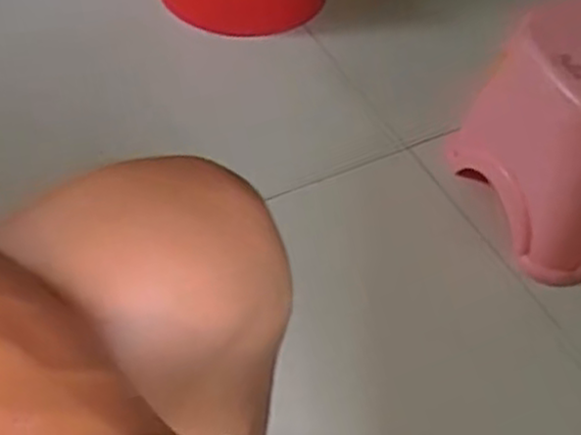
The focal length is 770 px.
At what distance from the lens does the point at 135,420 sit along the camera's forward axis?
229 mm

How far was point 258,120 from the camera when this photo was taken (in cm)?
135.5

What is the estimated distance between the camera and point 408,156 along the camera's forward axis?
3.480ft

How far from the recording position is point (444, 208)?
1.037m

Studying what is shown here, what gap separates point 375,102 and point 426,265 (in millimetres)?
409

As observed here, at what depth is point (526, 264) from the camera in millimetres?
934

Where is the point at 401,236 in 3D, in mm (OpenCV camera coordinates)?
(147, 25, 1012)

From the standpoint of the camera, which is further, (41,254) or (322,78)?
(322,78)

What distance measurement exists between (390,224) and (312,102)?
0.384m

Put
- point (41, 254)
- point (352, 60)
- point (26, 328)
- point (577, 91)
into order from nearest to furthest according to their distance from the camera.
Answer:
point (26, 328) → point (41, 254) → point (577, 91) → point (352, 60)

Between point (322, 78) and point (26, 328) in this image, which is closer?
point (26, 328)

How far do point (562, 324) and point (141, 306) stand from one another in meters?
0.742

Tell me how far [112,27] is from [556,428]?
3.208 ft

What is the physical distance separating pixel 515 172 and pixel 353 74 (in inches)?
16.98

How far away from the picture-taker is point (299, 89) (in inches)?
51.67

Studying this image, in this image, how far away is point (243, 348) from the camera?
1.110 ft

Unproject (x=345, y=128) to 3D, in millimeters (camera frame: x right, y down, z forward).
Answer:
(96, -154, 1343)

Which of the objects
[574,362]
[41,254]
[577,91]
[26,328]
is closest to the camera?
[26,328]

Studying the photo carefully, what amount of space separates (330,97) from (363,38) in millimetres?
111

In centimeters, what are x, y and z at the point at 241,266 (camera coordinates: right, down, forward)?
(-2.0, 2.0, 31.7)

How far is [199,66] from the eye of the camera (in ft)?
4.297

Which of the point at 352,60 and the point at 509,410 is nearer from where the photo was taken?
the point at 509,410

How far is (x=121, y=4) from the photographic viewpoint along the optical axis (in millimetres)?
1333
